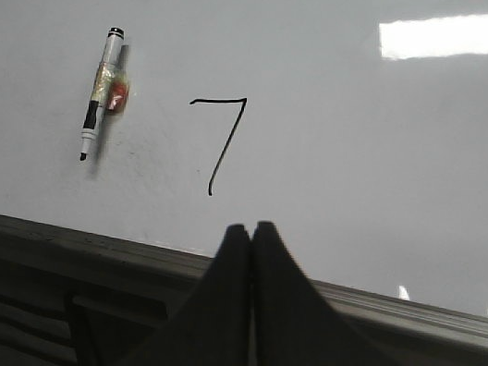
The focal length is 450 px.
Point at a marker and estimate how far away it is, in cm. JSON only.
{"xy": [108, 66], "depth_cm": 44.4}
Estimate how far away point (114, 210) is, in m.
0.417
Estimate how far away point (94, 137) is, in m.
0.430
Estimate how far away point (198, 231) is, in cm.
37.5
